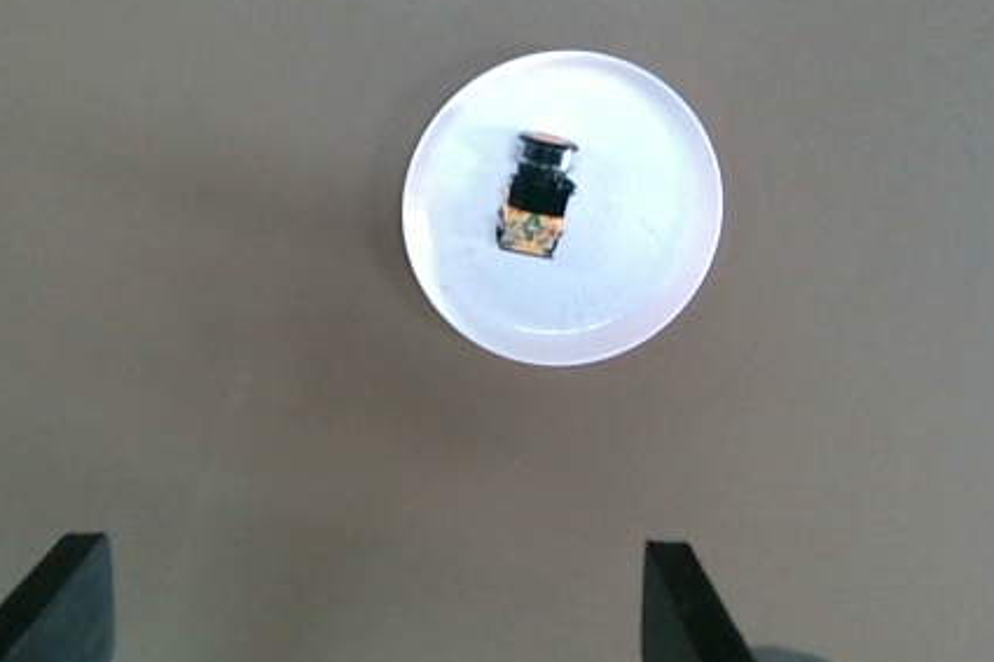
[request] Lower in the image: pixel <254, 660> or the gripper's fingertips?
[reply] pixel <254, 660>
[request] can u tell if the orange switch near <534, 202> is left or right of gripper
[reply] right
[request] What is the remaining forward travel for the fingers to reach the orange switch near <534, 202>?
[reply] roughly 13.8 inches
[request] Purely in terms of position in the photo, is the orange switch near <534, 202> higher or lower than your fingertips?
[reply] higher
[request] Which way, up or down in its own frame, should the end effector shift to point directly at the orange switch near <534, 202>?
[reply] up
